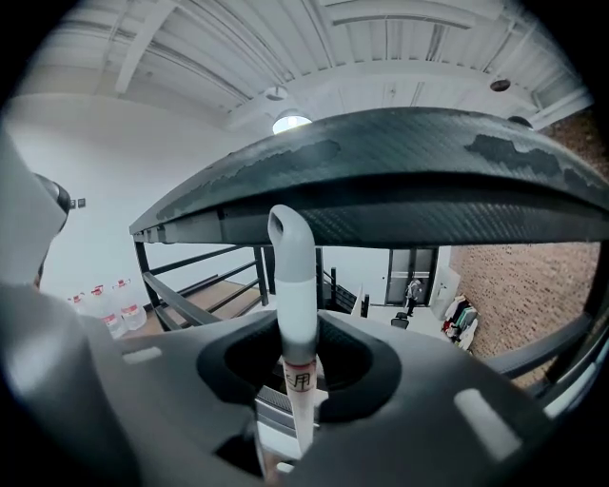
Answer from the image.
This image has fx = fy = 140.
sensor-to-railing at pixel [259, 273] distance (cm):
126
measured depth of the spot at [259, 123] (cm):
246
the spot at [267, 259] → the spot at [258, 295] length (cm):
44
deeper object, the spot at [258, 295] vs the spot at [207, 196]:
spot at [258, 295]
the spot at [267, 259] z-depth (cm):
144
